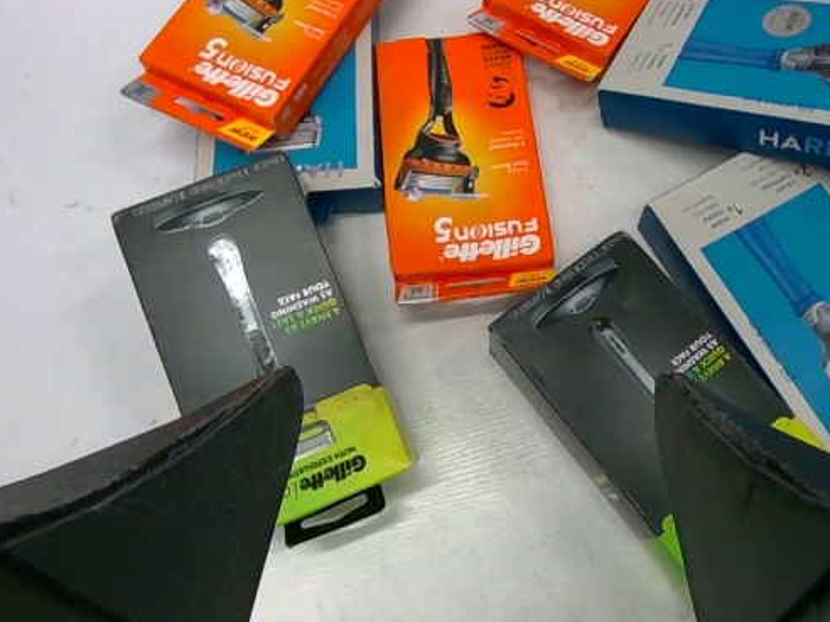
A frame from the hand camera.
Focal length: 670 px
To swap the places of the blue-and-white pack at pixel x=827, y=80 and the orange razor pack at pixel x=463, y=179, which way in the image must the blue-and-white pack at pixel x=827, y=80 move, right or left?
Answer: left
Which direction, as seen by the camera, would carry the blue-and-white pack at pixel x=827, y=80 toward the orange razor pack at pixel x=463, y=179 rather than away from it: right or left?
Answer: left
